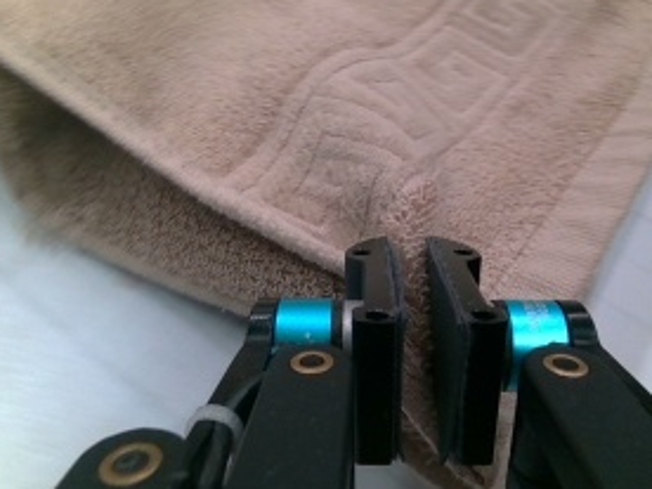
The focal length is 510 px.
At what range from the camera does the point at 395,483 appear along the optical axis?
9.8 cm

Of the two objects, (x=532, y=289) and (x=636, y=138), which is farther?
(x=636, y=138)

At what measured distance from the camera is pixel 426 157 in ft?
0.519

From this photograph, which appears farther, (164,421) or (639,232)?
(639,232)

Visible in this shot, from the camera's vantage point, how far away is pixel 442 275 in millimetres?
90

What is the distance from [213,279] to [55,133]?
2.61 inches

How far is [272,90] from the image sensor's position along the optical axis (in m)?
0.165

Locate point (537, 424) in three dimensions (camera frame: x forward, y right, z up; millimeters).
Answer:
(64, 27, -23)

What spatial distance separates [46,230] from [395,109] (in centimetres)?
10.8

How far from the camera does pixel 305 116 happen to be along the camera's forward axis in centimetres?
15.9

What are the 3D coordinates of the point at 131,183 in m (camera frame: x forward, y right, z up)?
(0.140, -0.051, 0.016)

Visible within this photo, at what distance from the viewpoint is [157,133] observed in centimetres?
14.4

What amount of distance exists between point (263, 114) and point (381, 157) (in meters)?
0.039

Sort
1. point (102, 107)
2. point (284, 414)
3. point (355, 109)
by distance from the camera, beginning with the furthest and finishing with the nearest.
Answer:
point (355, 109) → point (102, 107) → point (284, 414)

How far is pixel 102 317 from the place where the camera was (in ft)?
0.445

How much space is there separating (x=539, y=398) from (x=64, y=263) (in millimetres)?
125

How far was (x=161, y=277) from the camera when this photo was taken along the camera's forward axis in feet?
0.410

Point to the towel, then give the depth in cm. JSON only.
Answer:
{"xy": [355, 116], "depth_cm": 16.1}
